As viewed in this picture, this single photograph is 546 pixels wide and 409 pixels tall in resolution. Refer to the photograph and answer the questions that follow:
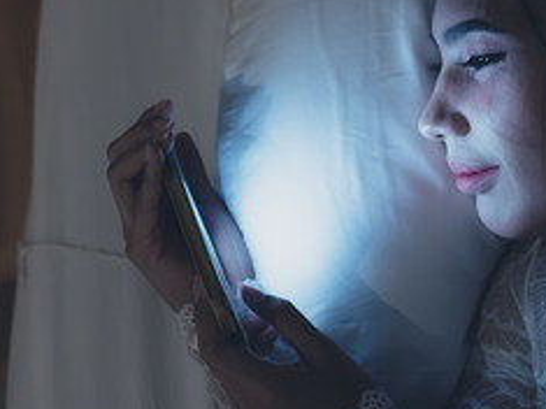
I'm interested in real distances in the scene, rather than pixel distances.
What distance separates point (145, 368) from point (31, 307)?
144 millimetres

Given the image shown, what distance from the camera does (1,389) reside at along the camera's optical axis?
167cm

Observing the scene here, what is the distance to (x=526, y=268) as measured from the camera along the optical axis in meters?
1.14

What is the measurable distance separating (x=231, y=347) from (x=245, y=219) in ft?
0.53

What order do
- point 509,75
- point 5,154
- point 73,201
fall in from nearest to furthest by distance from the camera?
1. point 509,75
2. point 73,201
3. point 5,154

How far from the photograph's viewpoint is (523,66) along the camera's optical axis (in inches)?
37.8

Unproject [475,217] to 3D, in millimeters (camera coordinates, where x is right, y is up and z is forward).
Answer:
(197, -13, 1116)

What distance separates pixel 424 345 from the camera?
3.63ft

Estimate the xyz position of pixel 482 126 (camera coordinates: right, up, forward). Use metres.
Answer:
(0.18, 0.07, 0.99)

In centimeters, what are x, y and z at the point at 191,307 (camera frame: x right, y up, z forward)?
(-8, -10, 107)

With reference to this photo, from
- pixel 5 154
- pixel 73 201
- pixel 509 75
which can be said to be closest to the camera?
pixel 509 75

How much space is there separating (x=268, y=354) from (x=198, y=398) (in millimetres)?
86

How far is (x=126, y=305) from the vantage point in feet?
3.72

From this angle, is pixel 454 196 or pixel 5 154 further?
pixel 5 154

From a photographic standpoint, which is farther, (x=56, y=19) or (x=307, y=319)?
(x=56, y=19)

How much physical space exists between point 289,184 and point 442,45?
20cm

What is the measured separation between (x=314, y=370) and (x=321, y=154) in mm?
229

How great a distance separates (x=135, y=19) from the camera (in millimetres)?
1263

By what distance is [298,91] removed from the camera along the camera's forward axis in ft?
3.71

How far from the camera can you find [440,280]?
1.11 meters

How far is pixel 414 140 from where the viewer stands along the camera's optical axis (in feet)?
3.66

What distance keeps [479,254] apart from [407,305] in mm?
95
